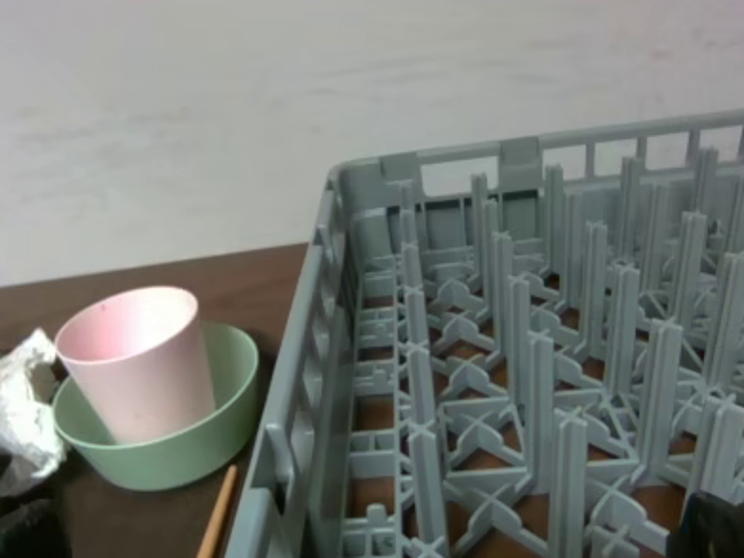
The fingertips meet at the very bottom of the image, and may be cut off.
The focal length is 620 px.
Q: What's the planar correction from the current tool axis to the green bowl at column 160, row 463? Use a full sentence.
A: The in-plane displacement from the gripper axis to the green bowl at column 160, row 463 amounts to 0.103 meters left and 0.125 meters down.
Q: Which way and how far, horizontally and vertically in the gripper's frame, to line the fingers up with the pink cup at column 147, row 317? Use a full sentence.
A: The alignment correction needed for the pink cup at column 147, row 317 in the gripper frame is 0.123 meters left and 0.071 meters down.
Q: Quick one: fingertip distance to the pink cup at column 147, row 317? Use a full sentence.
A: The straight-line distance between the gripper tips and the pink cup is 0.287 meters.
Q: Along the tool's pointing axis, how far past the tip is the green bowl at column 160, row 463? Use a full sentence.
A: In the pointing direction, the distance still to close between the jaws and the green bowl is 0.186 meters.
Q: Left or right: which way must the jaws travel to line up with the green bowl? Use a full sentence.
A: To center on the green bowl, the arm must translate left.
